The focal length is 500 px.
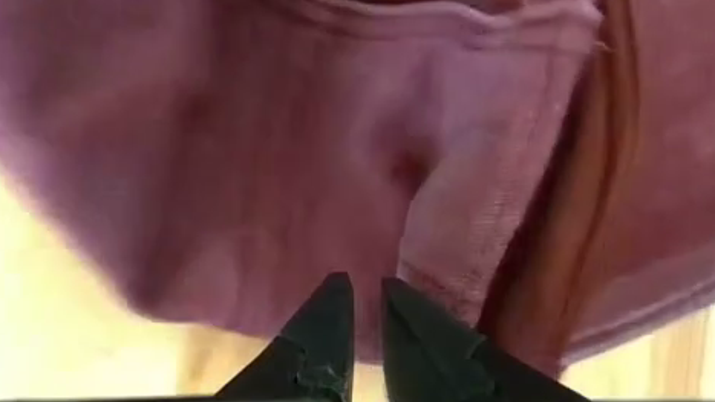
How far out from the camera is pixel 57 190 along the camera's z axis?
0.359 ft

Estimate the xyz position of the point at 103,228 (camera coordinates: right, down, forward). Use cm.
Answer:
(-6.1, 0.7, 11.4)

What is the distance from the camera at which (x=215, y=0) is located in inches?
4.65

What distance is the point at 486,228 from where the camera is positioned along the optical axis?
11.3 cm

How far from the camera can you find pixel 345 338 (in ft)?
0.247

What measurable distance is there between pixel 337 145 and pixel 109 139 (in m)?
0.055

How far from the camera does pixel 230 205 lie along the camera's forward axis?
4.98 inches

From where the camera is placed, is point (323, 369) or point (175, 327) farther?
point (175, 327)

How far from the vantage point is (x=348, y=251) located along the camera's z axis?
12.8 centimetres

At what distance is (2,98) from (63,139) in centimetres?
1.4

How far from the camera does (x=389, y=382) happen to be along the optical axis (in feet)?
0.309

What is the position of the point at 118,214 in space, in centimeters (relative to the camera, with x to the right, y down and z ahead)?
(-5.7, 0.3, 11.5)

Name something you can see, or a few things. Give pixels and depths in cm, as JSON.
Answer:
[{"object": "crown", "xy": [291, 113], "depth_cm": 12.8}]

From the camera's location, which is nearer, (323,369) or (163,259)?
(323,369)

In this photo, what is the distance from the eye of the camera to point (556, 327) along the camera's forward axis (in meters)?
0.110

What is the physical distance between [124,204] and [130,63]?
33 mm

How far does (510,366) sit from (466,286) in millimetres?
47
